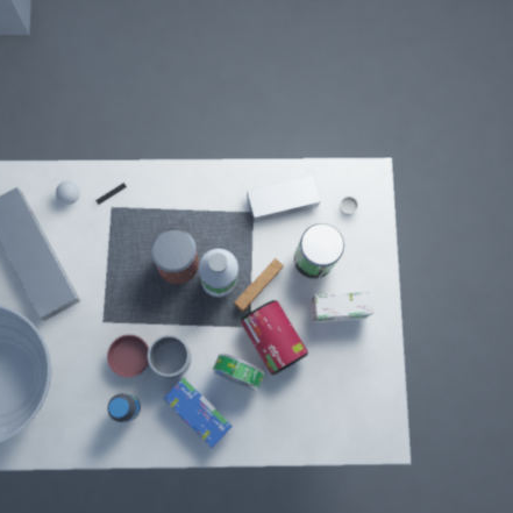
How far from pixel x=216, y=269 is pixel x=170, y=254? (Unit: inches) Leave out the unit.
4

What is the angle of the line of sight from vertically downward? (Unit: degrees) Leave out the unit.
14

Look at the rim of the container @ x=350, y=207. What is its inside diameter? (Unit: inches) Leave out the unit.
1

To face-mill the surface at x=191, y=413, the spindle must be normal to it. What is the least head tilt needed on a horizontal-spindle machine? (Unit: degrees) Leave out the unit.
90

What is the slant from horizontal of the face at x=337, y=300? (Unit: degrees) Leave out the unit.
0

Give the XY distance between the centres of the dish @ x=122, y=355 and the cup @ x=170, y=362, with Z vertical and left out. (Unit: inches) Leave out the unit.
3

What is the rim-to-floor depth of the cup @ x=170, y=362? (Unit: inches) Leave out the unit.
3

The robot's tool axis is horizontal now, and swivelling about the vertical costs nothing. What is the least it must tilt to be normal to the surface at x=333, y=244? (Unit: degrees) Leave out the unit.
90

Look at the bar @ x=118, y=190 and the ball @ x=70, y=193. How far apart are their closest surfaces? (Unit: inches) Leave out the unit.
1

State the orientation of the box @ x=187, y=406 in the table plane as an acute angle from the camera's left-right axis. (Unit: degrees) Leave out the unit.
44

